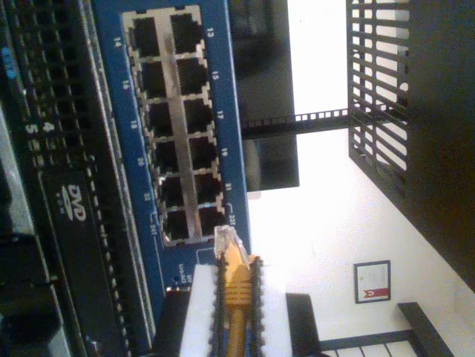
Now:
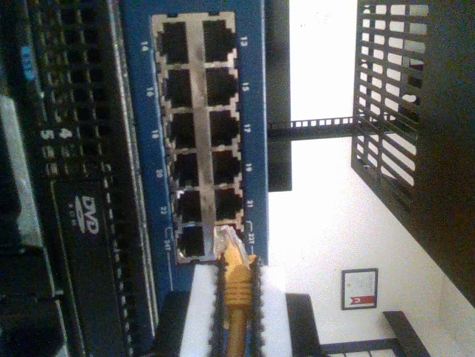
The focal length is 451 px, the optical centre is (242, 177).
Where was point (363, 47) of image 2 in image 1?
[354, 38]
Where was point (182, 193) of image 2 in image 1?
[163, 179]
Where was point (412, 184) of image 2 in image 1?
[405, 169]
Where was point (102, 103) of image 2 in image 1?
[80, 97]
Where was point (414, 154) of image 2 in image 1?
[405, 139]
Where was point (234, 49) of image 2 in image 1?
[202, 40]
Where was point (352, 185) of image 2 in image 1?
[360, 178]
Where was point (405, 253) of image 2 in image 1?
[417, 243]
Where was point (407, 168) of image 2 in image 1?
[400, 154]
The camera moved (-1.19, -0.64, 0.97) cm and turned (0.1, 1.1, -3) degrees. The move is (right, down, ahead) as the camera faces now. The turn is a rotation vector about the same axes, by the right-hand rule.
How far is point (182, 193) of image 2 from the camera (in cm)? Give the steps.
Same point in image 1: (163, 179)
Lens distortion: small
Without the rotation = (163, 179) rotated by (-0.1, -1.1, 3) degrees = (154, 175)
Shift in x = 154 - 182 = -28 px
Pixels from centre = 154 - 242 = -88 px
Depth = (focal length · move right - pixels from centre · move ahead) / shift = (451 · (-1.19) - (-88) · 0.97) / (-28) = (-536.69 - (-85.36)) / (-28) = -451.33 / (-28) = 16.1 cm
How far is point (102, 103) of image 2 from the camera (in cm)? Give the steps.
Same point in image 1: (80, 97)
Lens distortion: small
Without the rotation = (80, 97) rotated by (-0.1, -1.1, 3) degrees = (75, 89)
Shift in x = 75 - 102 = -27 px
Pixels from centre = 75 - 242 = -167 px
Depth = (focal length · move right - pixels from centre · move ahead) / shift = (451 · (-1.19) - (-167) · 0.97) / (-27) = (-536.69 - (-161.99)) / (-27) = -374.7 / (-27) = 13.9 cm
